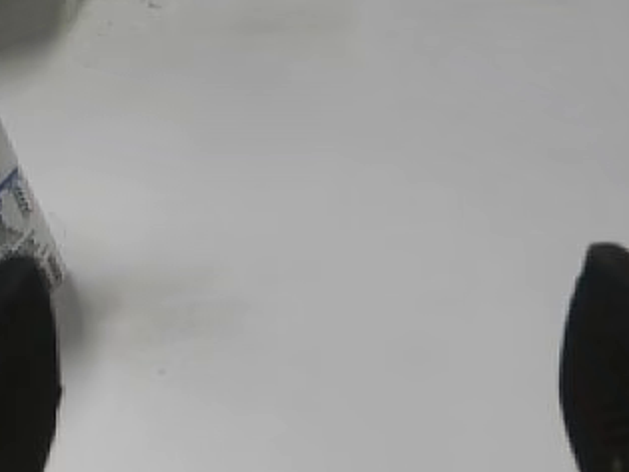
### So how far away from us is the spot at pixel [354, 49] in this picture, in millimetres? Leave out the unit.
427

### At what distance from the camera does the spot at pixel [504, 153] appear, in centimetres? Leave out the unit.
39.1

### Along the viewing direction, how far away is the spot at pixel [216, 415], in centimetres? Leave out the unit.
32.9

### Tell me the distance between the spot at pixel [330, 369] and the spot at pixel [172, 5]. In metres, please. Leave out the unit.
0.199

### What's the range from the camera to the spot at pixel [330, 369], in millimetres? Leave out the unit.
338

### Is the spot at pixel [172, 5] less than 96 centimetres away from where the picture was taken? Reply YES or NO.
YES

